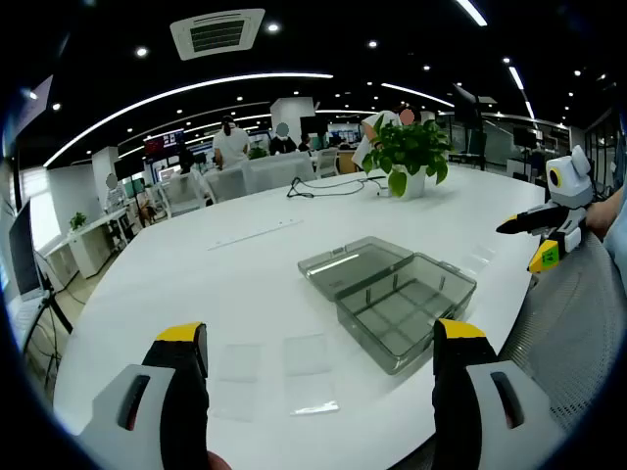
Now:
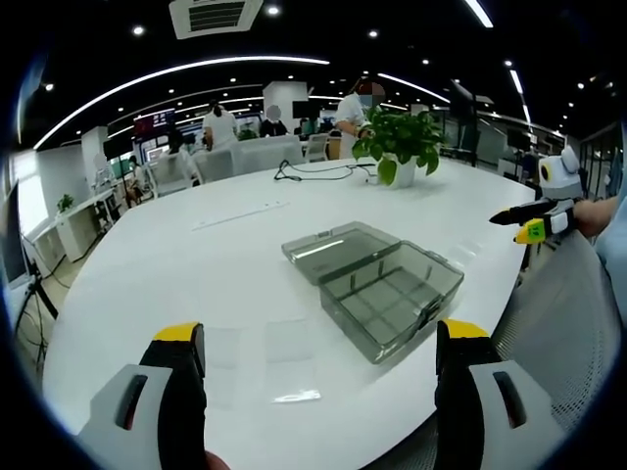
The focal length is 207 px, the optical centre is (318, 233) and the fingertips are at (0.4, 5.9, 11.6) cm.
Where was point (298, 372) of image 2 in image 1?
[316, 385]
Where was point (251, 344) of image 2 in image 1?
[269, 359]
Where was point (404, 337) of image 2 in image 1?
[419, 347]
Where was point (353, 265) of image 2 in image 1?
[368, 280]
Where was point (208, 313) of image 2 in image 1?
[225, 330]
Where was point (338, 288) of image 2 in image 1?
[354, 303]
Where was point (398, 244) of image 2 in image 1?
[411, 256]
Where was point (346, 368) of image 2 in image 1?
[363, 380]
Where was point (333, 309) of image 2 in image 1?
[350, 324]
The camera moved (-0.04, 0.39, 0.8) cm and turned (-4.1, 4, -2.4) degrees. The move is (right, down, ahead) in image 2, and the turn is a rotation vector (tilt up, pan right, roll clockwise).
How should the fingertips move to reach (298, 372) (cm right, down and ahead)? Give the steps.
In image 1: (316, 385)
Lens distortion: too large to triangulate
Depth ≈ 17.6 cm
Right of the camera ≈ -2.1 cm
Down from the camera ≈ 14.3 cm
Offset = (right, down, depth) − fingertips = (-2.1, 14.3, 17.6) − (0.4, 5.9, 11.6) = (-2.5, 8.4, 6.0) cm
Between the fingers? no
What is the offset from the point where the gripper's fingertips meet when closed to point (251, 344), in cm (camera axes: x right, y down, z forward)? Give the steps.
In image 1: (269, 359)
Lens distortion: too large to triangulate
Depth ≈ 20.6 cm
Right of the camera ≈ -7.8 cm
Down from the camera ≈ 12.8 cm
Offset = (right, down, depth) − fingertips = (-7.8, 12.8, 20.6) − (0.4, 5.9, 11.6) = (-8.2, 6.9, 9.0) cm
Between the fingers? no
